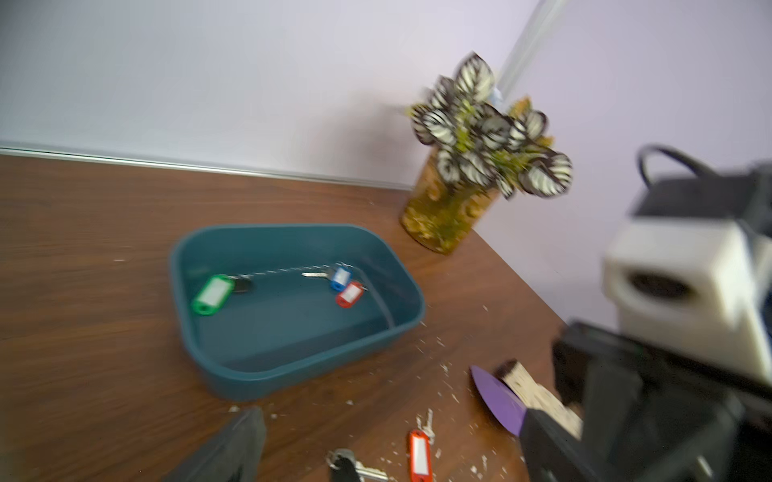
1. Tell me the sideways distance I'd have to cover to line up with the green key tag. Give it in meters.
0.179 to the left
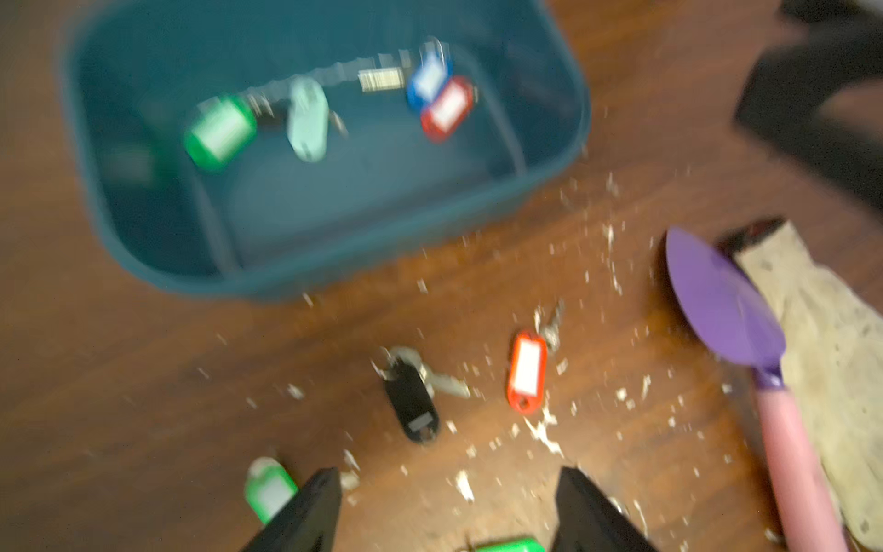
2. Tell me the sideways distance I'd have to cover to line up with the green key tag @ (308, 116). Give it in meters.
0.092 to the left
